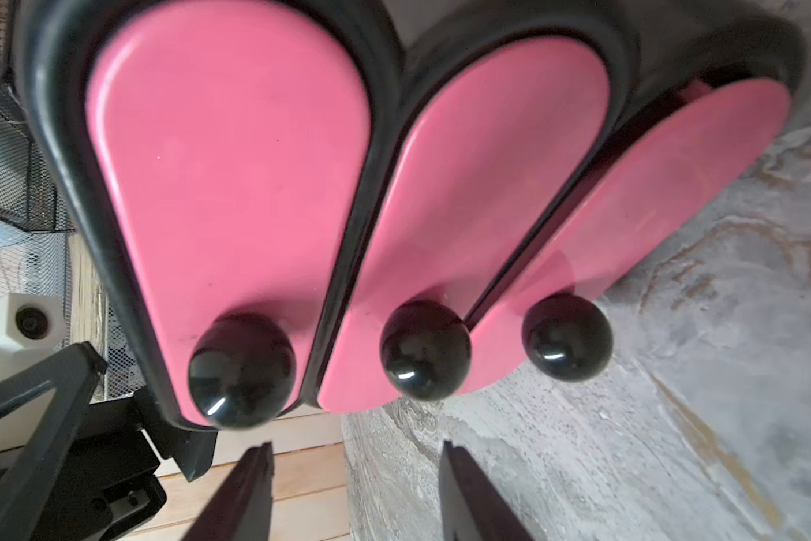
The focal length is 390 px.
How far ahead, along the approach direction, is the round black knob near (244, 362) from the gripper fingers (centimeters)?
1.9 centimeters

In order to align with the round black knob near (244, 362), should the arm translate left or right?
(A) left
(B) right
A

